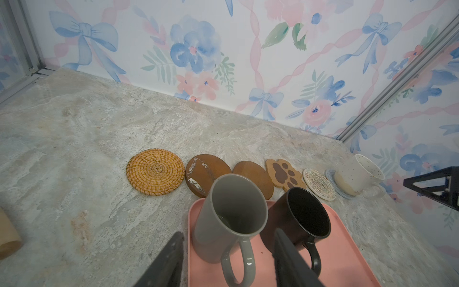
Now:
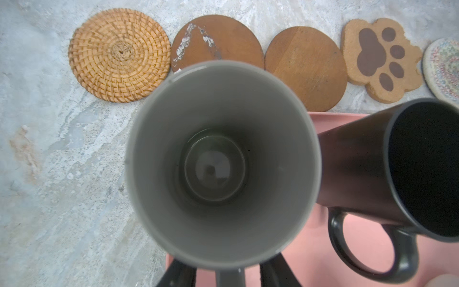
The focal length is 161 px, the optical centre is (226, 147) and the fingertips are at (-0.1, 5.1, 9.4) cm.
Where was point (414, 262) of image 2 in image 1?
[319, 261]
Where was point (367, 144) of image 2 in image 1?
[283, 206]
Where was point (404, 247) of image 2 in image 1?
[313, 253]
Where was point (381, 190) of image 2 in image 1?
[294, 223]
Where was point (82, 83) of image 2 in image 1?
[133, 184]
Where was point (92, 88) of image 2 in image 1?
[138, 187]
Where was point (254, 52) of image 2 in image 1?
[227, 171]
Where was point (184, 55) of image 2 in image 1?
[193, 171]
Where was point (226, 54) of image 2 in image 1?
[214, 171]
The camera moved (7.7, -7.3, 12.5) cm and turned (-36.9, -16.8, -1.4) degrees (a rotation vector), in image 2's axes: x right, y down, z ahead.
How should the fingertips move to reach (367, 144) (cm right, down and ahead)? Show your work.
Same point in image 1: (283, 206)
Lens distortion: small, but non-square pixels can throw off triangulation
Depth ≈ 10.3 cm
Right of the camera = (x − centre x) × depth ÷ focal length = (367 − 226) × 10.3 ÷ 161 = 9.0 cm
Down from the camera = (y − centre y) × depth ÷ focal length = (144 − 147) × 10.3 ÷ 161 = -0.2 cm
From the fingertips = (right, down, depth) − fingertips = (9.0, -0.2, 10.3) − (-0.1, 5.1, 9.4) = (9.1, -5.3, 0.9) cm
If I closed now, would that point be between the fingertips? no
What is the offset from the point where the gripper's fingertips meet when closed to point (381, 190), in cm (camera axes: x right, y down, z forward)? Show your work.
Same point in image 1: (294, 223)
Lens distortion: small, but non-square pixels can throw off triangulation
Depth ≈ 9.7 cm
Right of the camera ≈ 9.4 cm
Down from the camera ≈ 2.4 cm
From the fingertips = (right, down, depth) − fingertips = (9.4, 2.4, 9.7) − (-0.1, 5.1, 9.4) = (9.5, -2.7, 0.3) cm
If I closed now, would that point be between the fingertips? no
